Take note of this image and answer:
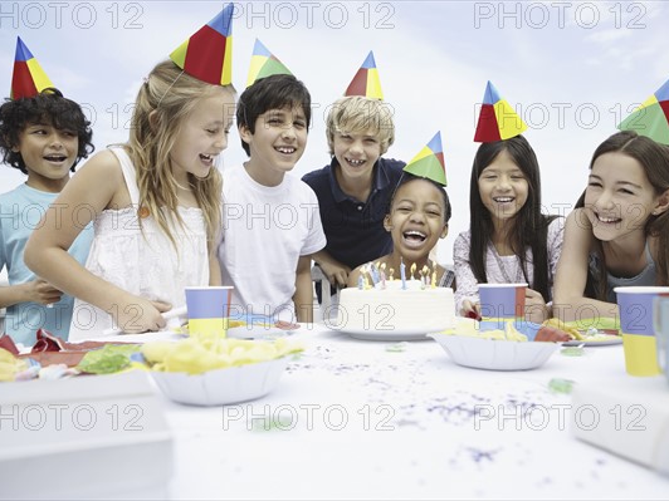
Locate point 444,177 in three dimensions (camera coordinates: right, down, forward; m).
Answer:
(0.39, -0.26, 2.02)

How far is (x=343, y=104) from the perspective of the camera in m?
2.18

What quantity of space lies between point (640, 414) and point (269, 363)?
34 cm

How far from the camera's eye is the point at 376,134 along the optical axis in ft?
6.96

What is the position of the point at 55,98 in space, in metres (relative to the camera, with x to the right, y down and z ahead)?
(-0.99, -0.54, 2.04)

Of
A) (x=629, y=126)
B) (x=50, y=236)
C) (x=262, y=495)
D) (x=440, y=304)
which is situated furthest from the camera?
(x=629, y=126)

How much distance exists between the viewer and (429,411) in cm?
56

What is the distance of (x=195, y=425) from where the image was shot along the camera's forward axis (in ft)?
1.76

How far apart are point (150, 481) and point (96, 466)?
0.03 metres

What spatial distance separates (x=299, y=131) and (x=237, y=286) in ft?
1.85

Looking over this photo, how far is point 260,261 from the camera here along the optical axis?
193 centimetres

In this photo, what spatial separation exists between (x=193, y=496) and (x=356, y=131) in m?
1.82

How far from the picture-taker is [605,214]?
1.50 m

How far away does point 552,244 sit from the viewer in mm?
1861

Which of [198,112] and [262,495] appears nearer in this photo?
[262,495]

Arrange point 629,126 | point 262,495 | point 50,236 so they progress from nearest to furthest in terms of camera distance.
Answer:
point 262,495 < point 50,236 < point 629,126

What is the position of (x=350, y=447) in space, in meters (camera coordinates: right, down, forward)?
(0.01, 0.16, 0.47)

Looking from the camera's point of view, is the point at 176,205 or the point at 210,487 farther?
the point at 176,205

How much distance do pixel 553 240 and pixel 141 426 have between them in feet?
5.61

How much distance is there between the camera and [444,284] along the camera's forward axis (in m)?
2.09

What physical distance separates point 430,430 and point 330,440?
0.09m

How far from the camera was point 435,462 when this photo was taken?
1.42 feet
